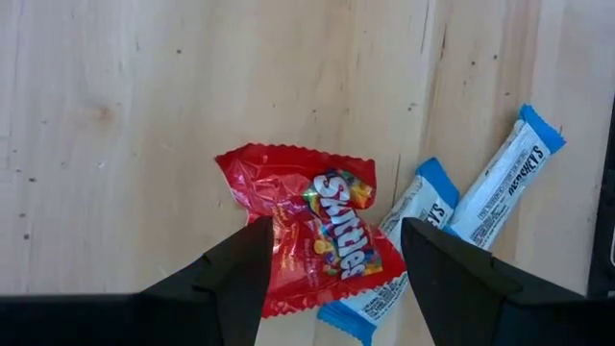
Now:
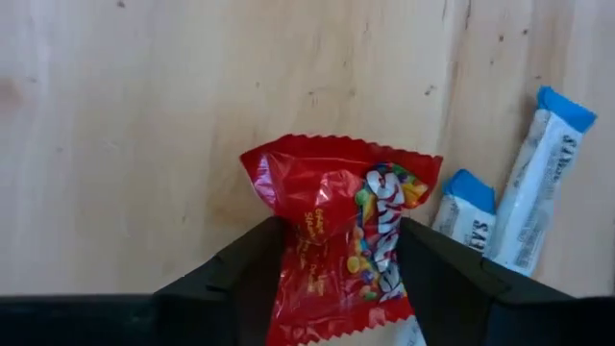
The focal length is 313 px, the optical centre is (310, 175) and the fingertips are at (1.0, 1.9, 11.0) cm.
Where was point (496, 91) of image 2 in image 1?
[470, 105]
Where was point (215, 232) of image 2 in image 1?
[239, 214]
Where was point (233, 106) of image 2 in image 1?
[255, 121]
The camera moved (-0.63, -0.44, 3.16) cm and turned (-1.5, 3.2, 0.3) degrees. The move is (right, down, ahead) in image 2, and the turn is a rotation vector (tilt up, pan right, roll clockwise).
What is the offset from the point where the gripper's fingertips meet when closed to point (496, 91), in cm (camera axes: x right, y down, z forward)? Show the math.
Match in image 1: (470, 105)
Lens distortion: small
Corrected for the turn = (470, 105) rotated by (1.5, -3.2, -0.3) degrees = (449, 98)
Disparity in x = 449 − 496 = -47 px
Pixels from centre = 449 − 310 = 139 px
Depth = (focal length × move right − pixels from centre × move ahead) ÷ disparity = (313 × (-0.63) − 139 × 3.16) ÷ (-47) = (-197.19 − 439.24) ÷ (-47) = -636.43 ÷ (-47) = 13.5 cm
Right of the camera = (x − centre x) × depth ÷ focal length = (496 − 310) × 13.5 ÷ 313 = 8.0 cm
Down from the camera = (y − centre y) × depth ÷ focal length = (91 − 175) × 13.5 ÷ 313 = -3.6 cm
Offset = (right, down, depth) − fingertips = (8.0, -3.6, 13.5) − (1.0, 1.9, 11.0) = (7.0, -5.5, 2.5) cm
Would closing now pinch that exact spot? no
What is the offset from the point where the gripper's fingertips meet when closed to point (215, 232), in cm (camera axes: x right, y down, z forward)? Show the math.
Match in image 1: (239, 214)
Lens distortion: small
Corrected for the turn = (239, 214) rotated by (1.5, -3.2, -0.3) degrees = (221, 207)
Disparity in y = 207 − 232 = -25 px
Pixels from centre = 207 − 175 = 32 px
Depth = (focal length × move down − pixels from centre × move ahead) ÷ disparity = (313 × (-0.44) − 32 × 3.16) ÷ (-25) = (-137.72 − 101.12) ÷ (-25) = -238.84 ÷ (-25) = 9.6 cm
Right of the camera = (x − centre x) × depth ÷ focal length = (215 − 310) × 9.6 ÷ 313 = -2.9 cm
Down from the camera = (y − centre y) × depth ÷ focal length = (232 − 175) × 9.6 ÷ 313 = 1.7 cm
Offset = (right, down, depth) − fingertips = (-2.9, 1.7, 9.6) − (1.0, 1.9, 11.0) = (-3.9, -0.2, -1.4) cm
Would closing now pinch that exact spot? maybe
